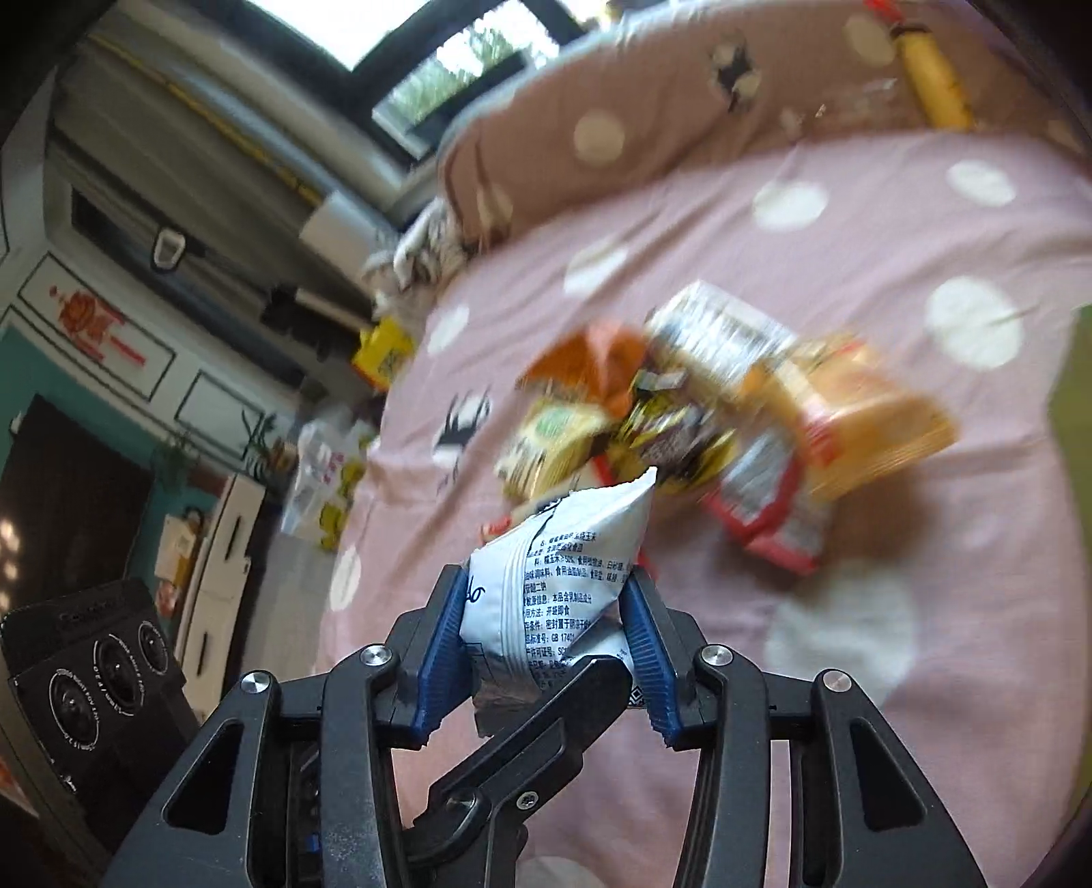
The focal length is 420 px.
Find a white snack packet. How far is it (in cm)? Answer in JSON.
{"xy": [566, 567], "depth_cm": 10.1}
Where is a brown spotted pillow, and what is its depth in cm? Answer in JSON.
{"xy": [614, 123], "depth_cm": 38.9}
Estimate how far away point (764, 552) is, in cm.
16.5
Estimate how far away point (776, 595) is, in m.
0.16
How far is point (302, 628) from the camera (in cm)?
126.0
